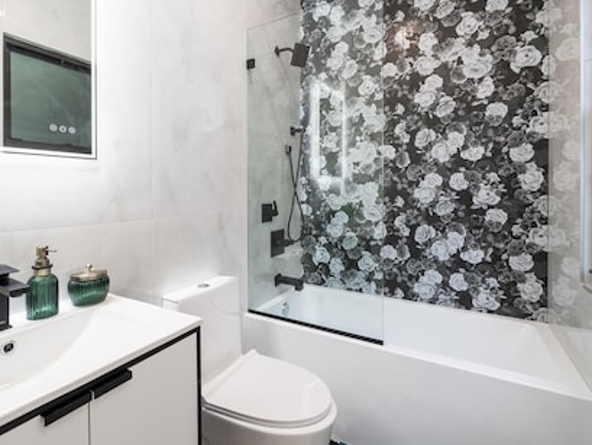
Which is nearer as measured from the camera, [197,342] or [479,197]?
[197,342]

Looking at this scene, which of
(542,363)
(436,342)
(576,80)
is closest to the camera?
(576,80)

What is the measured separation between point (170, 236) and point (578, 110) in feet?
6.08

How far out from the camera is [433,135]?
2222 mm

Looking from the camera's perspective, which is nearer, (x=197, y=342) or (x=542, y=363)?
(x=197, y=342)

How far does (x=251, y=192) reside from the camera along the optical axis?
2.04 meters

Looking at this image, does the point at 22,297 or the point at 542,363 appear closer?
the point at 22,297

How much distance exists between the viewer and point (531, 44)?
6.35ft

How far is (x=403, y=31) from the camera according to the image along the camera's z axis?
2243mm

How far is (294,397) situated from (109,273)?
2.76 ft

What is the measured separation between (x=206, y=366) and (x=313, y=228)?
3.70 ft

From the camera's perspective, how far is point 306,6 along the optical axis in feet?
7.98

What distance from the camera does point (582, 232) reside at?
4.89ft

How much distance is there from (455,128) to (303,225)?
1.15 meters

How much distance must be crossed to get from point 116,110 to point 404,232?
6.16 ft

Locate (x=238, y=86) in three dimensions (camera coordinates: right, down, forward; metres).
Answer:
(-0.33, -0.78, 1.85)

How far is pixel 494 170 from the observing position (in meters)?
2.10

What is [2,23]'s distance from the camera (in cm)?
90

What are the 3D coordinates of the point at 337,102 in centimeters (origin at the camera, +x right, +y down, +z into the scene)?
(26, -77, 211)

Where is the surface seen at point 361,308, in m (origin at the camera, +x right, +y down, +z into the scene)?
(0.36, 0.47, 2.04)

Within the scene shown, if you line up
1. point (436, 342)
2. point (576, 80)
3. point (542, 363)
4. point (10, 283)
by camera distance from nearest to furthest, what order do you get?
1. point (10, 283)
2. point (576, 80)
3. point (542, 363)
4. point (436, 342)

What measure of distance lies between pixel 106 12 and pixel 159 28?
23 cm

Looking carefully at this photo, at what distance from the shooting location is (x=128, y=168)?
1.28 metres
